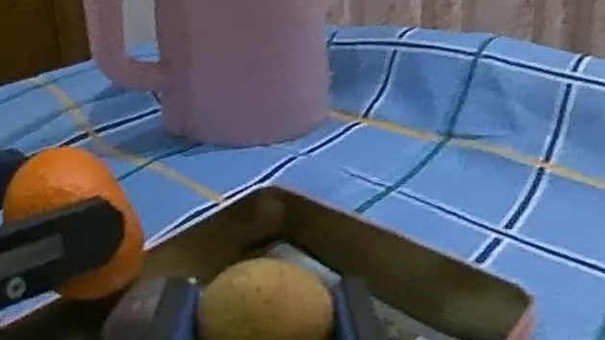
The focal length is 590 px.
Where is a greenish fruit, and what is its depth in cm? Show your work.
Position in the image: (263, 316)
Edges: (198, 320), (332, 320)
Size in the image = 332 − 198 = 134 px
Physical size ≈ 2.6 cm
Distance = focal length × physical size / size in the image = 590 × 2.6 / 134 = 11.4 cm
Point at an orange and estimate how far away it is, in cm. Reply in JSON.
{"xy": [56, 178], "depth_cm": 15.8}
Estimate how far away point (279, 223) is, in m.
0.299
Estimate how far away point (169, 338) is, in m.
0.095
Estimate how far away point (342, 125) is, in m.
0.462
